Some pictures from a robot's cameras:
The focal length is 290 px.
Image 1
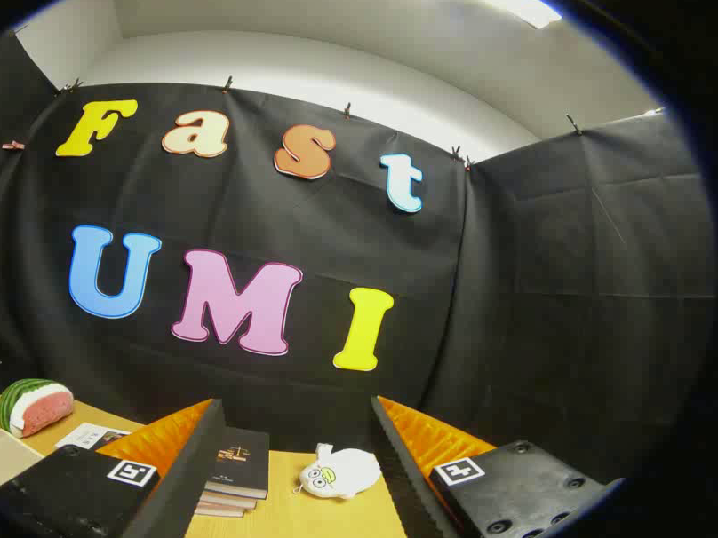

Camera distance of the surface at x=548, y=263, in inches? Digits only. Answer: 34
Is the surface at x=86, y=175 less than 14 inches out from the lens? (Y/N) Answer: N
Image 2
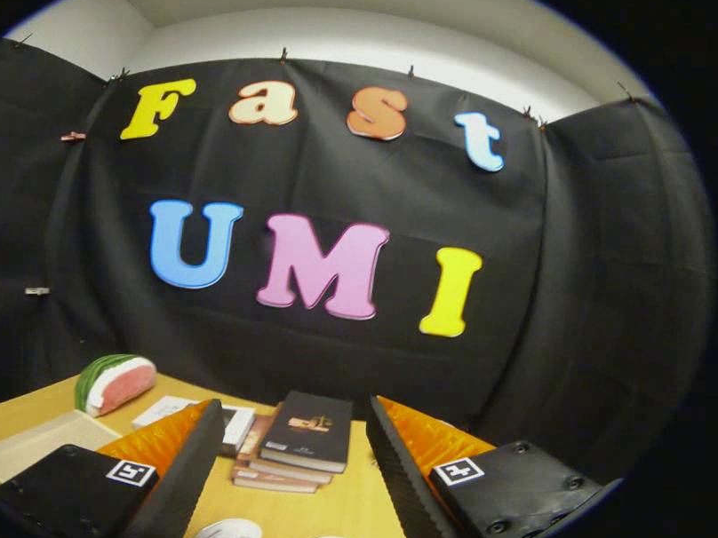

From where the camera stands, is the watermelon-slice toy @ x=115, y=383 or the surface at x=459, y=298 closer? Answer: watermelon-slice toy @ x=115, y=383
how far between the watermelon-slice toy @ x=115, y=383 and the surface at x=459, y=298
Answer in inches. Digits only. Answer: 41
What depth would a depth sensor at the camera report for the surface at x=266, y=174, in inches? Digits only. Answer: 33
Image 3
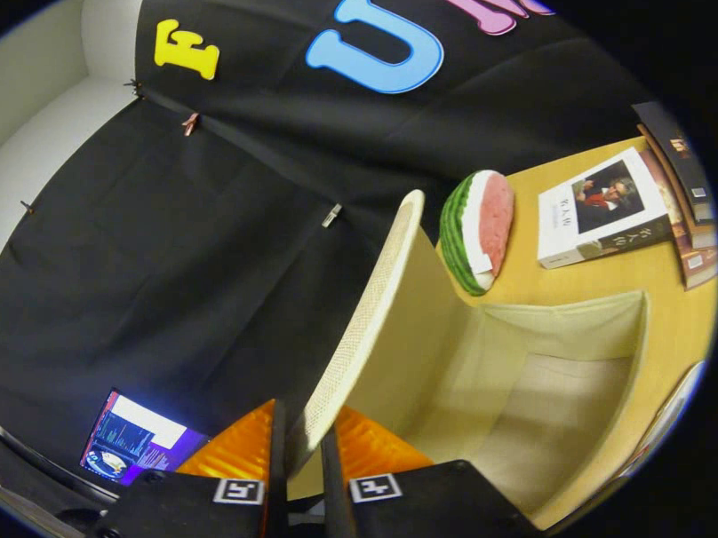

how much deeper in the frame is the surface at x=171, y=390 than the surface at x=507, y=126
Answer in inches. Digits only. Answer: 8
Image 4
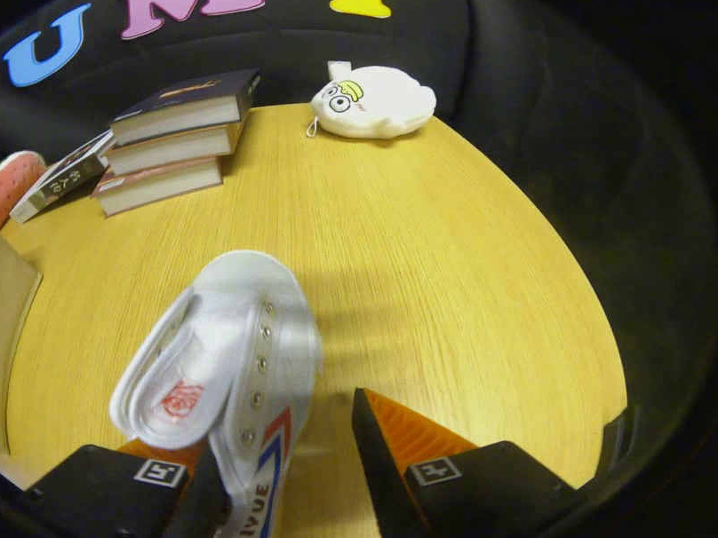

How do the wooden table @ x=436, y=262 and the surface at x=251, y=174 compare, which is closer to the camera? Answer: wooden table @ x=436, y=262
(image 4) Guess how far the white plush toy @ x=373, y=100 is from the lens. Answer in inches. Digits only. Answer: 13
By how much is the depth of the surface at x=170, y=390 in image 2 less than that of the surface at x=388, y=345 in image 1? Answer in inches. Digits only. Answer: 11
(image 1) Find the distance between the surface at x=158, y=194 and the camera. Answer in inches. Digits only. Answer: 29
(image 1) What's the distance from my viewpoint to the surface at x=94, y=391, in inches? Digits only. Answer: 22
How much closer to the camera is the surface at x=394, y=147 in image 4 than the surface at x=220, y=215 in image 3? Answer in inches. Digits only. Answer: 22
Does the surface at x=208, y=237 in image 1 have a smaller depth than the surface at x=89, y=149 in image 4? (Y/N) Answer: N
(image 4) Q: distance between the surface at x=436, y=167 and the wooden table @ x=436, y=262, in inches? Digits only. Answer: 7
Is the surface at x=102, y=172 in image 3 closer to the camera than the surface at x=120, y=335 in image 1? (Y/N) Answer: N
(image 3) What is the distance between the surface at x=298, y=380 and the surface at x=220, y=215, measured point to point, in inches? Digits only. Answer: 30
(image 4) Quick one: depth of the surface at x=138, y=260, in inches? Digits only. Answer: 9
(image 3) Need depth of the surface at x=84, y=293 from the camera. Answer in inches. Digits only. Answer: 27
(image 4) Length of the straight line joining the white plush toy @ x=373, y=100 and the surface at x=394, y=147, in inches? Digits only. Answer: 3
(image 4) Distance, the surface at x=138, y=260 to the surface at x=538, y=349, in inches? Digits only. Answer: 15
